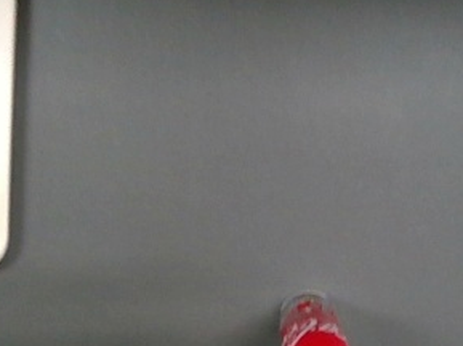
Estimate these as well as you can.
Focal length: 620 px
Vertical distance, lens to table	525 mm
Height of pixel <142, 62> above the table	0 mm
